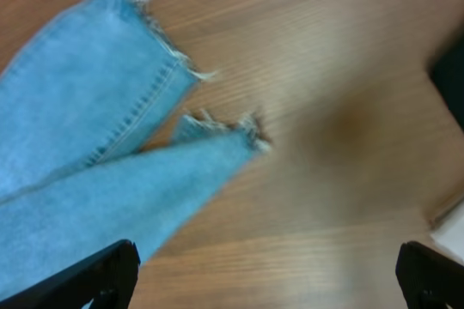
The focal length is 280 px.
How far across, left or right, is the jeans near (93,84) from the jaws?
181 millimeters left
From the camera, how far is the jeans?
Approx. 285 millimeters
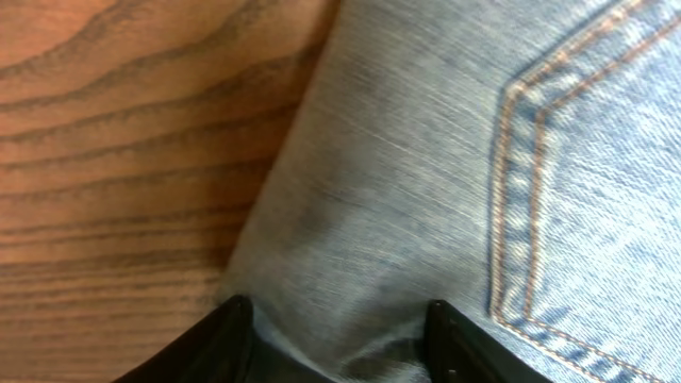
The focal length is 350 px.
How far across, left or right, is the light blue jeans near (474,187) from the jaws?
38 millimeters right
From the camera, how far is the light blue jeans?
Approx. 96 millimeters
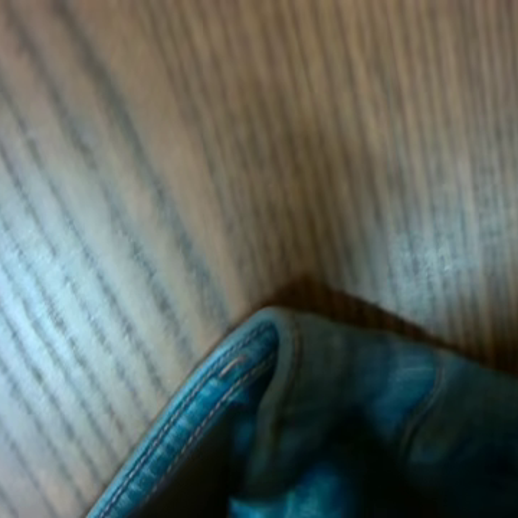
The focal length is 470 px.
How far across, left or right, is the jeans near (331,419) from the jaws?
8 millimeters right
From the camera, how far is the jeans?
Approx. 92 millimeters
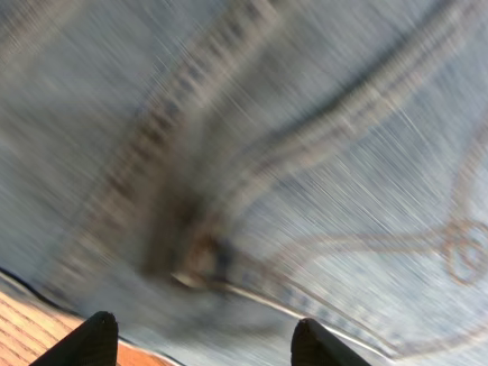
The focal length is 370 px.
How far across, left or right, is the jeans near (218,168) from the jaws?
5 millimeters right
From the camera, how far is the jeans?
Approx. 144 millimeters
